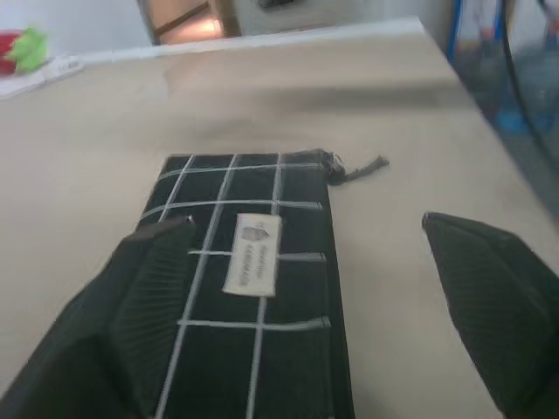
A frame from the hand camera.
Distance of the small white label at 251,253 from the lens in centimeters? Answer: approximately 17.3cm
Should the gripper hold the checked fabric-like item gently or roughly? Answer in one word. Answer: Gently
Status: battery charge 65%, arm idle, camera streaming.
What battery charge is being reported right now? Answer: The battery charge is reported as 65%.
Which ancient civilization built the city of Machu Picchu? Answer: Machu Picchu was built by the Inca civilization.
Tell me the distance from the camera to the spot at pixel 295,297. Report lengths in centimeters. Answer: approximately 15.1cm
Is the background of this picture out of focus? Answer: Yes, the things in the background look blurry.
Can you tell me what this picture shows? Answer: A dark item with a pale grid pattern and a small tag lies on a light tabletop between two black gripper fingers, with blurry objects in the background.
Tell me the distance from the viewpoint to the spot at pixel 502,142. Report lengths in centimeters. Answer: approximately 24.5cm
